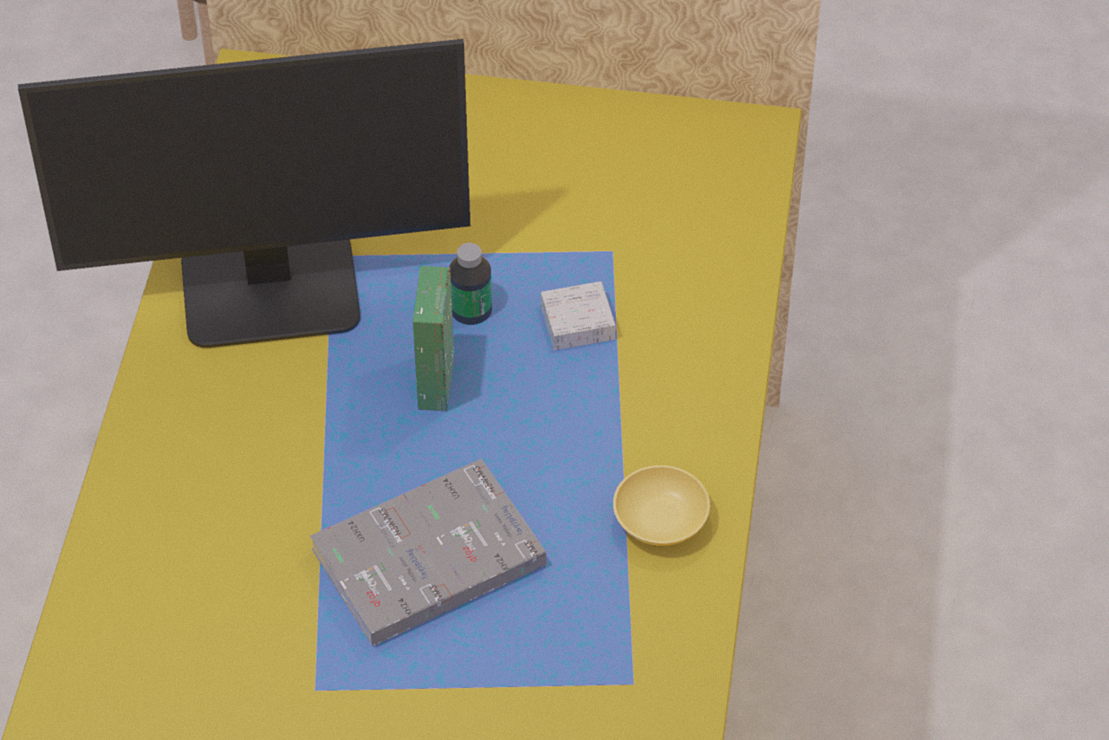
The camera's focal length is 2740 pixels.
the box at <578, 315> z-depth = 3.45m
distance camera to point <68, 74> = 4.68m
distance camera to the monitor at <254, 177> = 3.34m
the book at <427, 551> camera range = 3.22m
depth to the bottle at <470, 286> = 3.42m
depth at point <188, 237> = 3.40m
